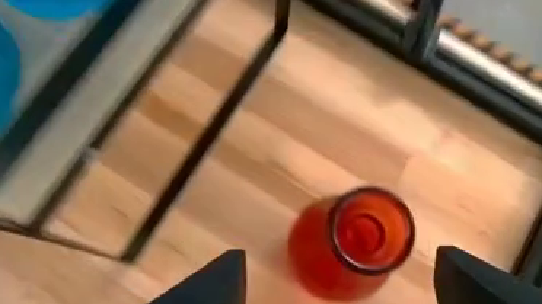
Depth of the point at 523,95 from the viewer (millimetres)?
340 mm
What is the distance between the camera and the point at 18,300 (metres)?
0.301 m
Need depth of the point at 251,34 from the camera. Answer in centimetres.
36.4 cm
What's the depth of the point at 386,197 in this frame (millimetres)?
233 mm
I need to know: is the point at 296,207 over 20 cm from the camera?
yes
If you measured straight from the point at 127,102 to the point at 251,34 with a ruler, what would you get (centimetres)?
19.1 cm
